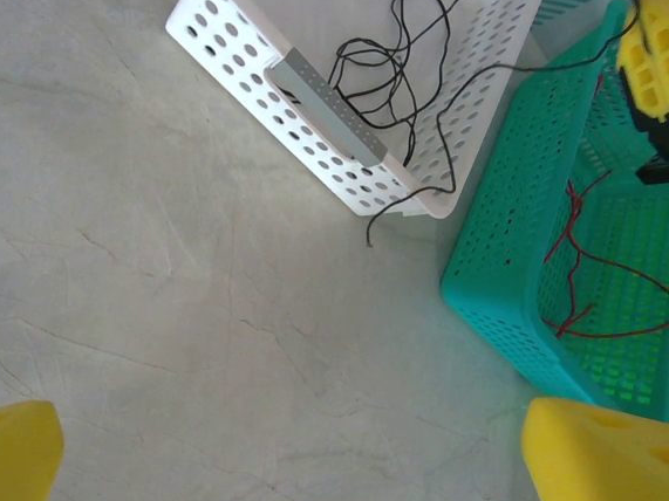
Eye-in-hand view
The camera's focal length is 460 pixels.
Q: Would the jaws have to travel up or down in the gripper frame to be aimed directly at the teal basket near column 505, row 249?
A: Down.
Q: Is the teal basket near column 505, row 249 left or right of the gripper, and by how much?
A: Right: 16.7 centimetres.
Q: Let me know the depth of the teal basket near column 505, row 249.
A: 35.1 centimetres.
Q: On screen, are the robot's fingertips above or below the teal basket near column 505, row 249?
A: Below.
